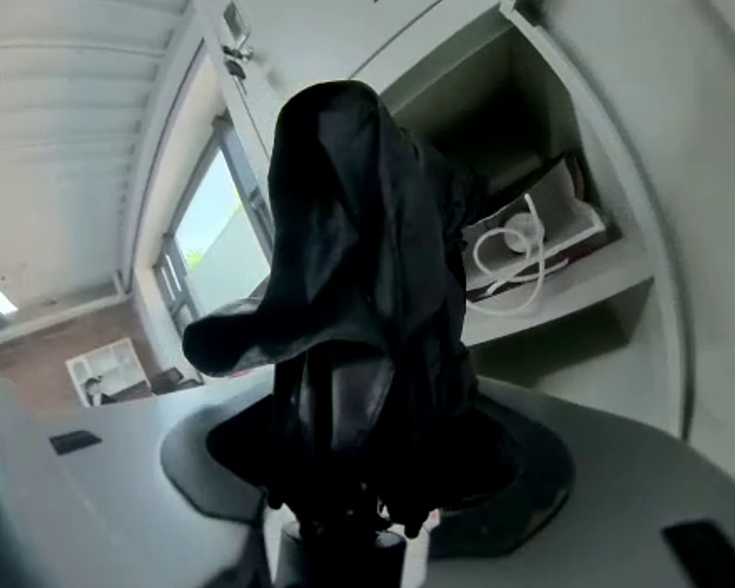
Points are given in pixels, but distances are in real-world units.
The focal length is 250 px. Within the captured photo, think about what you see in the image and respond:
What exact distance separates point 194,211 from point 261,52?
214.2 centimetres

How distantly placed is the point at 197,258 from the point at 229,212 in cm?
75.1

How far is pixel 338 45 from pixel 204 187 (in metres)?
2.000

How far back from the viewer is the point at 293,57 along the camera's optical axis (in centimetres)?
15.6

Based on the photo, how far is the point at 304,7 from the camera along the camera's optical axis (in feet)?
0.427

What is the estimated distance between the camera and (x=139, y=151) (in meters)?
1.250

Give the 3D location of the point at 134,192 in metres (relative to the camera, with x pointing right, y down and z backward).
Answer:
(-2.021, -0.760, -1.579)

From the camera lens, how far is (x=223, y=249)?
166.8cm

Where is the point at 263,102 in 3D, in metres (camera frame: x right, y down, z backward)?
(-0.104, -0.182, -0.189)

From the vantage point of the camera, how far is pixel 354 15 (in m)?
0.120

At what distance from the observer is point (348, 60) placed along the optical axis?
0.139 m

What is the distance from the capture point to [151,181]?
1.457 m

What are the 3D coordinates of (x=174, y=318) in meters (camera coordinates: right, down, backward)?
(-2.319, 0.388, -2.669)

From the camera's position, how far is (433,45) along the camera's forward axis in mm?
113

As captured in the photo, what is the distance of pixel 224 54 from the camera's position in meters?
0.185

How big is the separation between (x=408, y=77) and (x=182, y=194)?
243.0 centimetres

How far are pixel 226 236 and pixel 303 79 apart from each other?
67.87 inches
